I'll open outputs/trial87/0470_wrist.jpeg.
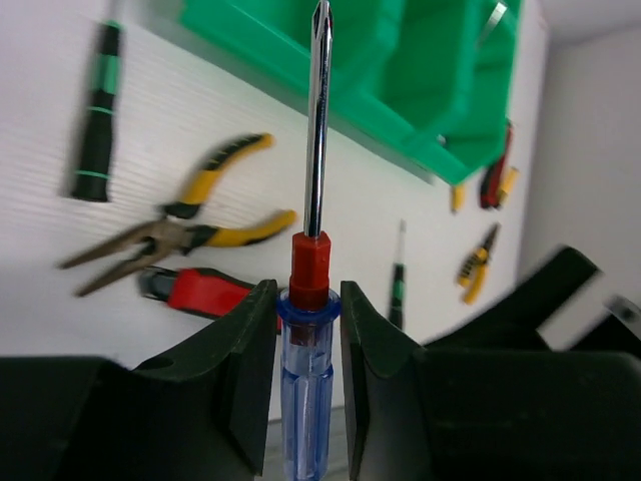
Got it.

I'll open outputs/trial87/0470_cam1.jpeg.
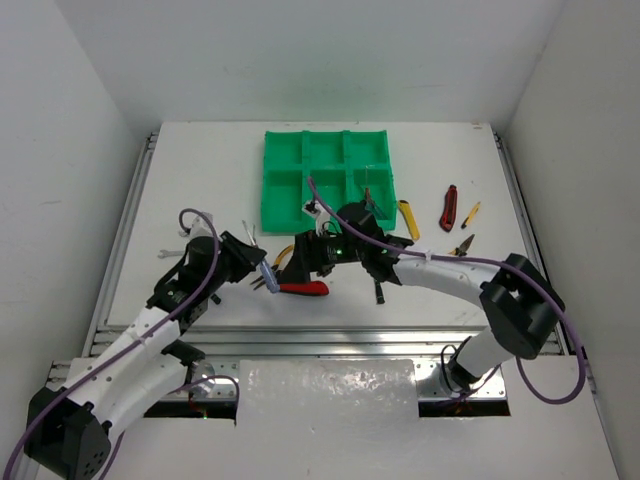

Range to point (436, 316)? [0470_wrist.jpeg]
52.3 cm

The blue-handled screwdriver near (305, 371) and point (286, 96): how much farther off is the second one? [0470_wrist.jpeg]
16.2 cm

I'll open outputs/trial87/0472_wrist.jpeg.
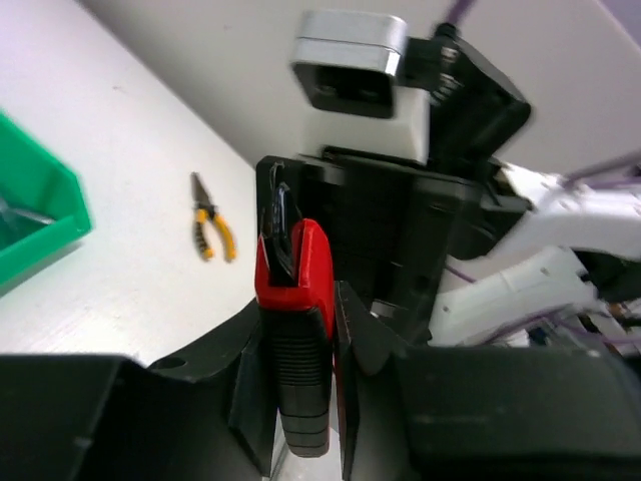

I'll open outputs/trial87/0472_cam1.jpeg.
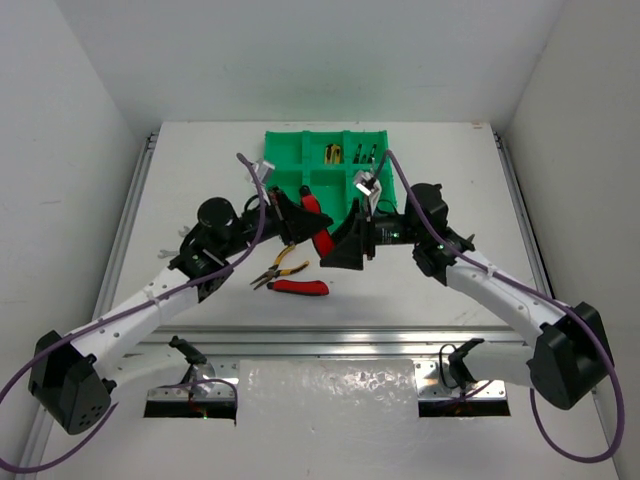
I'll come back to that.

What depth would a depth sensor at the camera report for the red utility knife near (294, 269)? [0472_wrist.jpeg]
9.8 cm

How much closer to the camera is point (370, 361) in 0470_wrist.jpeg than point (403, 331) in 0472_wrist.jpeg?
11.9 cm

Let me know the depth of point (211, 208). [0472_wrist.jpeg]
59.9 cm

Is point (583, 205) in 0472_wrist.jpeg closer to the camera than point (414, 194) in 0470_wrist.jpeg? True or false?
true

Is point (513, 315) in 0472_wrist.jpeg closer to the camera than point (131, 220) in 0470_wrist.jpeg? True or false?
false

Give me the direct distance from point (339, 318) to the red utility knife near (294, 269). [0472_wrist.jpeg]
1.9 cm

